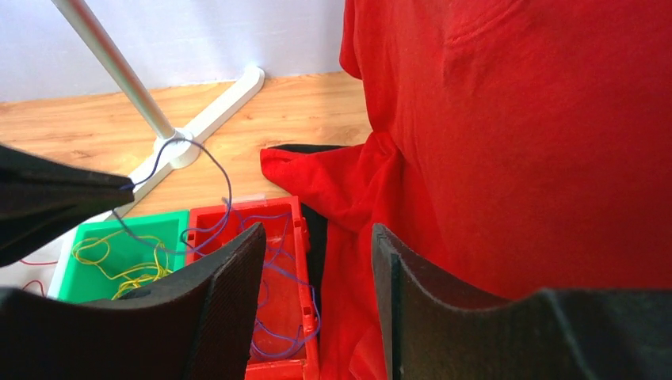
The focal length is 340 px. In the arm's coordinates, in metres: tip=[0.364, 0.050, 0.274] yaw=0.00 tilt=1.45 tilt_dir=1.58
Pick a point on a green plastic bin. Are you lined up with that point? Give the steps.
Green plastic bin: at (135, 222)
Going straight down, the gripper lands at: (339, 335)
Offset right in the image: about -0.216 m
Offset up in the image: about 0.104 m
Image right, in the arm's axes = (cos(yaw), sin(yaw)) = (cos(0.00), sin(0.00)) = (1.000, 0.000)
Image up, in the arm's axes = (-sin(yaw), cos(yaw)) = (0.000, 1.000)
Move = offset right * image right + offset up * image up = -0.216 * (1.000, 0.000) + 0.104 * (0.000, 1.000) = (-0.216, 0.104) m
Target = tip + move = (0.364, 0.050) + (-0.216, 0.104) = (0.148, 0.154) m
Length of the move = sqrt((-0.216)^2 + 0.104^2) = 0.240 m
Lined up (within 0.02 m)? 0.240 >= 0.02, so no
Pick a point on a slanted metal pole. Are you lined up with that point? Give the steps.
Slanted metal pole: at (111, 63)
Going straight down, the gripper lands at: (339, 335)
Offset right in the image: about -0.237 m
Offset up in the image: about 0.244 m
Image right, in the arm's axes = (cos(yaw), sin(yaw)) = (cos(0.00), sin(0.00)) = (1.000, 0.000)
Image up, in the arm's axes = (-sin(yaw), cos(yaw)) = (0.000, 1.000)
Move = offset right * image right + offset up * image up = -0.237 * (1.000, 0.000) + 0.244 * (0.000, 1.000) = (-0.237, 0.244) m
Target = tip + move = (0.364, 0.050) + (-0.237, 0.244) = (0.127, 0.294) m
Length of the move = sqrt((-0.237)^2 + 0.244^2) = 0.340 m
Lined up (within 0.02 m)? 0.340 >= 0.02, so no
